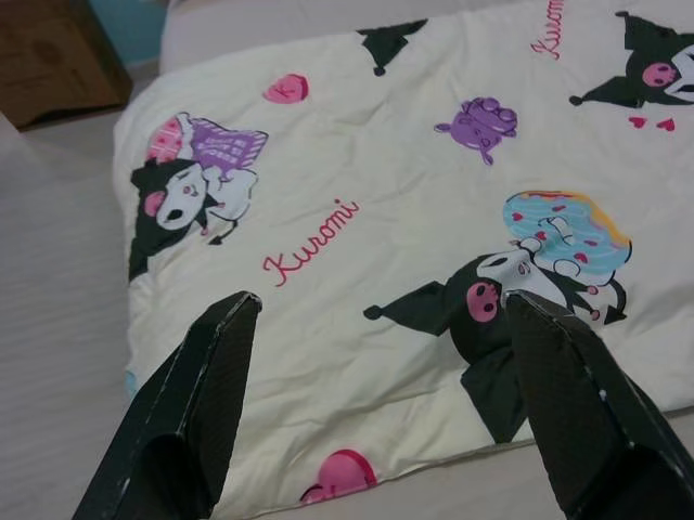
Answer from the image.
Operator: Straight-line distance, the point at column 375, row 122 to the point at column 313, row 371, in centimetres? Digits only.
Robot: 35.0
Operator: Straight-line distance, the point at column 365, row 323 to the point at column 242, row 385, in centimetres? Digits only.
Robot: 32.0
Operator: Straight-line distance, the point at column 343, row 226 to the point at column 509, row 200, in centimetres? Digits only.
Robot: 18.8
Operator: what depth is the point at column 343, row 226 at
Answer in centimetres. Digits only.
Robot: 49.5
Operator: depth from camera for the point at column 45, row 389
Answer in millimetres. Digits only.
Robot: 884
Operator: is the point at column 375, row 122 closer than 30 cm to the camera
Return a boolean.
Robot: False
